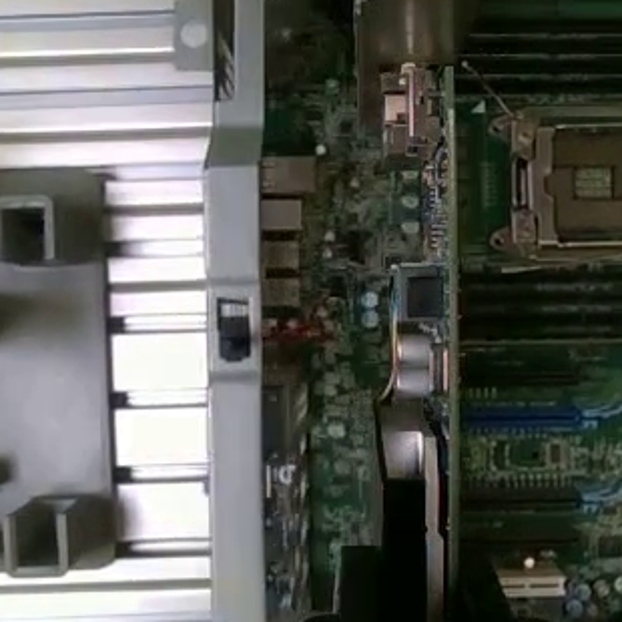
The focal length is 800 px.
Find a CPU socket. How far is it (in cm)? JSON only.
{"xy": [594, 169], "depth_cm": 39.1}
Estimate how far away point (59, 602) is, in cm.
41.6
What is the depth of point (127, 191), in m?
0.412
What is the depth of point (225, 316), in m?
0.244
